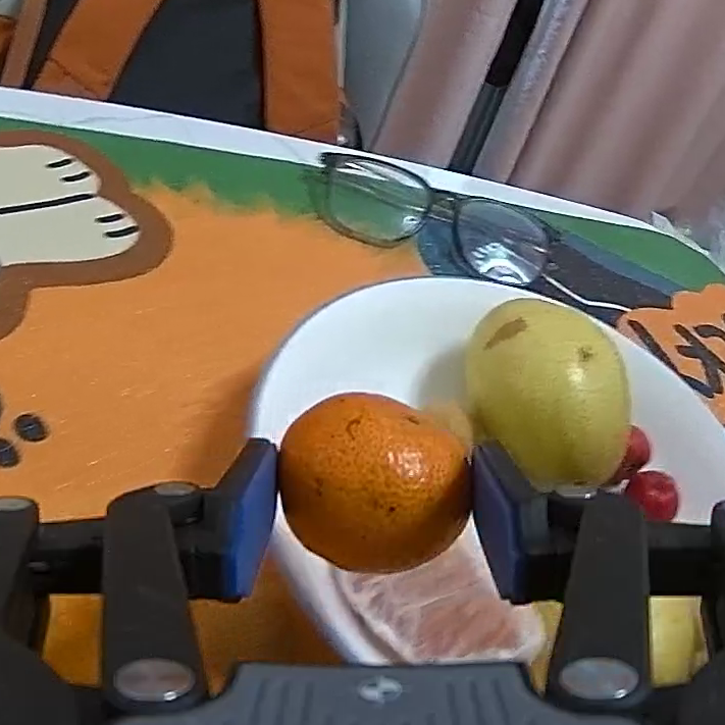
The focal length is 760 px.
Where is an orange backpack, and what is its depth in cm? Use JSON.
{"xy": [171, 15], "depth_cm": 61.3}
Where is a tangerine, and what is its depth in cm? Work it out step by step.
Pixel: (374, 485)
Edges: (375, 395), (375, 573)
Size in pixels = 573 - 395 = 178 px
Physical size ≈ 3.4 cm
Depth = focal length · physical size / size in pixels = 760 · 3.4 / 178 = 14.5 cm
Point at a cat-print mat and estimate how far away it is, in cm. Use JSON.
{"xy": [80, 414], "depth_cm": 25.6}
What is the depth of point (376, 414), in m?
0.14
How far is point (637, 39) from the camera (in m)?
1.60
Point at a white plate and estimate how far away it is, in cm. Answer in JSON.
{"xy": [353, 341], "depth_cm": 28.4}
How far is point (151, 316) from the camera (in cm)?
30.6
